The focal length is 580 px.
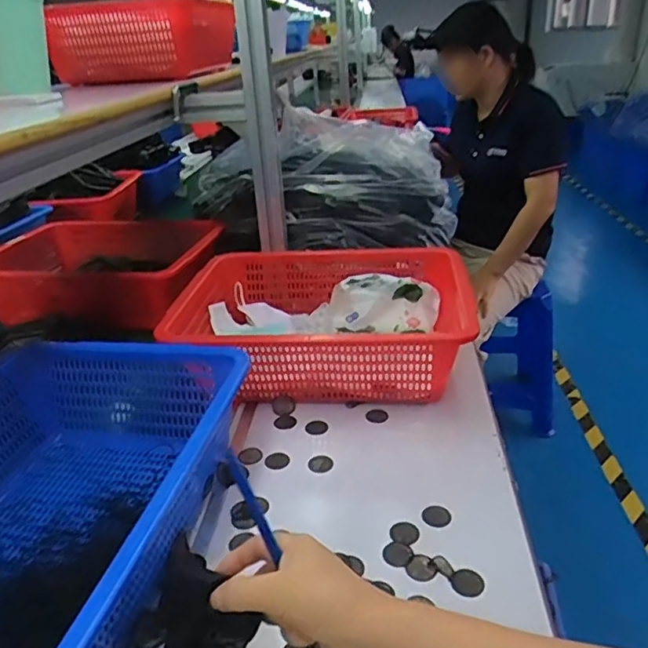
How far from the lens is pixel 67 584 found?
52.2cm

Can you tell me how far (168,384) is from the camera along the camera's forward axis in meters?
0.67

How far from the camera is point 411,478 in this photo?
0.63 metres

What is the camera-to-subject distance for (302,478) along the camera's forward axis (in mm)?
639

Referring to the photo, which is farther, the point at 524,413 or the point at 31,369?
the point at 524,413

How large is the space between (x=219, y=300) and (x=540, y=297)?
1.06 meters

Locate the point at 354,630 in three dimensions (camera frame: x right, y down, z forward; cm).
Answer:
(1.9, 19.5, 37.3)

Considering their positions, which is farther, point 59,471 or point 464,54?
point 464,54

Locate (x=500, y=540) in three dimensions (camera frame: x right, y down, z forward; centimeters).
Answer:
(16.7, 20.5, 55.4)

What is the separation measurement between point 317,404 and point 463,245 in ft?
3.42

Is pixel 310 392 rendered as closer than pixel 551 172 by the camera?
Yes

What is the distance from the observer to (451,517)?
22.54 inches

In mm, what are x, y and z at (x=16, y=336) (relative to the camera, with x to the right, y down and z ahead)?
(-469, 20, 891)

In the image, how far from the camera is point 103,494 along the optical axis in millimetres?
622

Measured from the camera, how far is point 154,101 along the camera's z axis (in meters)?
0.80

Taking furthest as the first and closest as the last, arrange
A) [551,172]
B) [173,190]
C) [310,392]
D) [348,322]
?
[173,190], [551,172], [348,322], [310,392]

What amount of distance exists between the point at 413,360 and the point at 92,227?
0.79 metres

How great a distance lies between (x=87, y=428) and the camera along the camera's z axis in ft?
2.27

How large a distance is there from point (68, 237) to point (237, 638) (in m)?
0.93

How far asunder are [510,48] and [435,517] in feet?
3.45

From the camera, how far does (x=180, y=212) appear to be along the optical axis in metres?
1.74

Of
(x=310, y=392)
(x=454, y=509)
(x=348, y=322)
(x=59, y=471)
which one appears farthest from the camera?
(x=348, y=322)

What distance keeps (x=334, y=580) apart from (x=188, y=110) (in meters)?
0.70
